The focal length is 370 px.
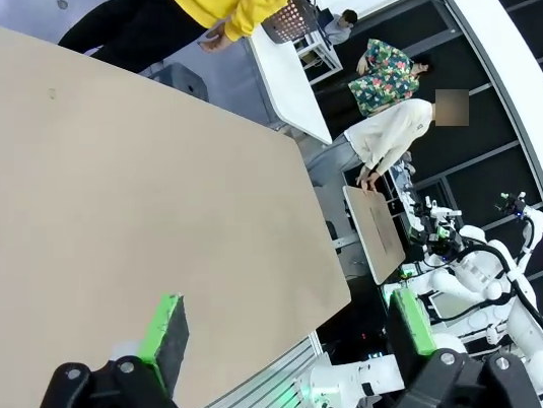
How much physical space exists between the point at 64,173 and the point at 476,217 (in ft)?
15.57

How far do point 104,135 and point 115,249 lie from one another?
0.18 metres

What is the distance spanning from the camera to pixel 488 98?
4049 millimetres

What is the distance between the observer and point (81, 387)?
85 millimetres

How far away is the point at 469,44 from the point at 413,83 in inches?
86.22

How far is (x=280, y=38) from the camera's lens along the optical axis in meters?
1.53

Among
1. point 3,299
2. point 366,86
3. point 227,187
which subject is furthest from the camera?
point 366,86

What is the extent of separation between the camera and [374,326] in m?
2.07

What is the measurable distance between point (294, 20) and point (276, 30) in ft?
0.32

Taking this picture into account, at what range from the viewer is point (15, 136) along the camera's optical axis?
1.264 feet

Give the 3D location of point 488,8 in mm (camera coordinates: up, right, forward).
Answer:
(2592, 2847, 3781)

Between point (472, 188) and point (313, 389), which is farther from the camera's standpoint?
point (472, 188)

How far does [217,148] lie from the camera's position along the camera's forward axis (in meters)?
0.81

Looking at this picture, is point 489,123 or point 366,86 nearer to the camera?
point 366,86

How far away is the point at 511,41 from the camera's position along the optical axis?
3.68m

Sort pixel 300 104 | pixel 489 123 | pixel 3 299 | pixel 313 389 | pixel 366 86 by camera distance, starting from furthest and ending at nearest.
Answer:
pixel 489 123
pixel 366 86
pixel 300 104
pixel 313 389
pixel 3 299

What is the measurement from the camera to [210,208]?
710 millimetres

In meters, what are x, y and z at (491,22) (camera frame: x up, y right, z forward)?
(2.369, 2.849, 3.782)

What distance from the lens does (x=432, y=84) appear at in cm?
442.9

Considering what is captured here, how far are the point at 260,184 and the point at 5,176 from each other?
2.090ft

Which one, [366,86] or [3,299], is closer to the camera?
[3,299]

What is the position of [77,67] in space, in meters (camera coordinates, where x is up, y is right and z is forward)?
(0.219, -0.317, 0.514)

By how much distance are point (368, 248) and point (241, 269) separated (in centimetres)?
141.2
